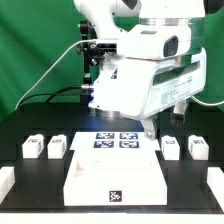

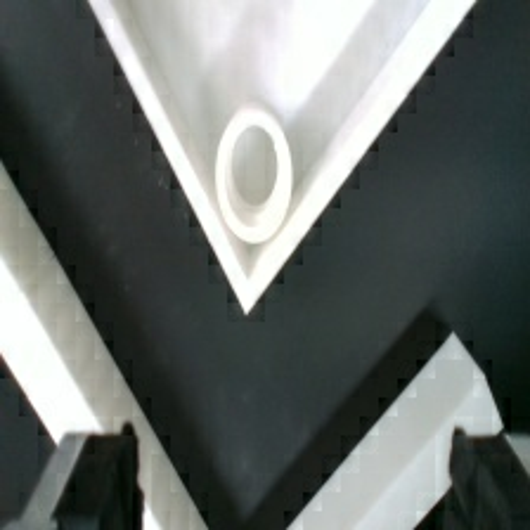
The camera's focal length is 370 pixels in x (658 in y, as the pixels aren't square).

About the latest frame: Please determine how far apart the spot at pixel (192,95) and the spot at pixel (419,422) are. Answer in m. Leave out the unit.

0.143

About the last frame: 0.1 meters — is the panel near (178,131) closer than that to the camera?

No

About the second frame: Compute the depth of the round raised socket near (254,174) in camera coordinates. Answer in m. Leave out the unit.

0.180

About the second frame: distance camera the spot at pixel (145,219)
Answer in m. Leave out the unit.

0.185

